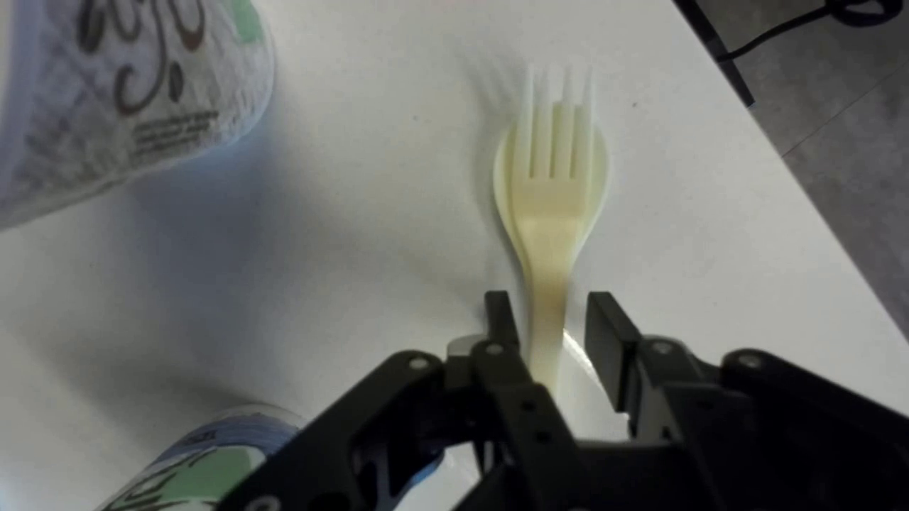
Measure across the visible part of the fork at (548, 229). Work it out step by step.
Actual span ≈ 2.4 cm
Endpoints: (514, 229), (587, 229)
Span in pixels = 587 − 514 = 73 px
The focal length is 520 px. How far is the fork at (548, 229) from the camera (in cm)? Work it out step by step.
Distance from the camera = focal length × actual span / span in pixels = 520 × 2.4 / 73 = 17.1 cm
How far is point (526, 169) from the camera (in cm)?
16.4
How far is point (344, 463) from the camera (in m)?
0.09
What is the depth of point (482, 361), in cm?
12.2
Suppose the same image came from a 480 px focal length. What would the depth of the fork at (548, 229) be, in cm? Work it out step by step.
Distance from the camera = focal length × actual span / span in pixels = 480 × 2.4 / 73 = 15.8 cm
